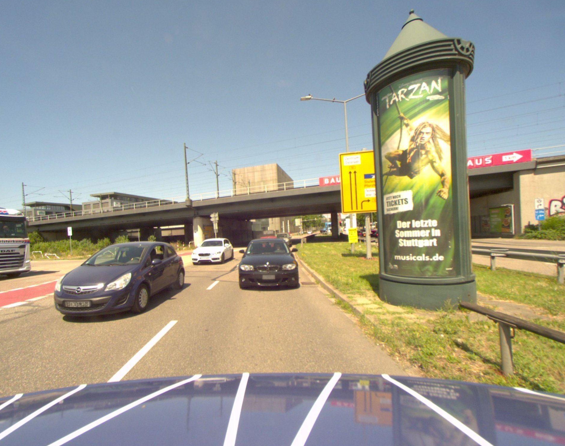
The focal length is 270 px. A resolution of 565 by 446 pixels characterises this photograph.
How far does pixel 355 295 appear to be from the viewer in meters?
6.41

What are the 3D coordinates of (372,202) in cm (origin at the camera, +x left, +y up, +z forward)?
(-422, 94, 1402)

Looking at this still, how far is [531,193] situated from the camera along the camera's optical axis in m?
27.1

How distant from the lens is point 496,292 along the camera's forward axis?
6723 millimetres

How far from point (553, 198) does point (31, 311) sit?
3590 centimetres

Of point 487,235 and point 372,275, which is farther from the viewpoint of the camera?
point 487,235

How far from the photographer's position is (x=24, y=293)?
8231 mm

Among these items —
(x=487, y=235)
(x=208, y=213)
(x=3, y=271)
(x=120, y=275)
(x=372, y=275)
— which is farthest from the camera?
(x=208, y=213)

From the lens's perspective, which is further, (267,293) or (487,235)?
(487,235)

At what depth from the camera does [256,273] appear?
7268 millimetres

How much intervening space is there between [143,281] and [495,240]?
106ft

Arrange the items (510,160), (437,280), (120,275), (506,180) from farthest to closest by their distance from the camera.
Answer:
(506,180), (510,160), (120,275), (437,280)

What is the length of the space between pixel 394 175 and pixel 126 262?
6.66 m

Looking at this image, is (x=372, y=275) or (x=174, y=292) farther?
(x=372, y=275)

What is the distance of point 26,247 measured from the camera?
488 inches

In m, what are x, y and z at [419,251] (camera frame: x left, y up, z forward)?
(-2.20, -0.48, 4.82)

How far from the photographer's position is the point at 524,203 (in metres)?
27.2

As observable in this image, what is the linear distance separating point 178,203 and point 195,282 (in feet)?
110

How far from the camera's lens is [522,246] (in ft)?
77.3

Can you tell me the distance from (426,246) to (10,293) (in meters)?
12.6

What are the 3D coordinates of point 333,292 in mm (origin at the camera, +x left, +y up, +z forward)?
(-1199, -1740, 6922)

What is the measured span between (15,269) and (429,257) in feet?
56.2

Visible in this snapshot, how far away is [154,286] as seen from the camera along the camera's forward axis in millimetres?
5820
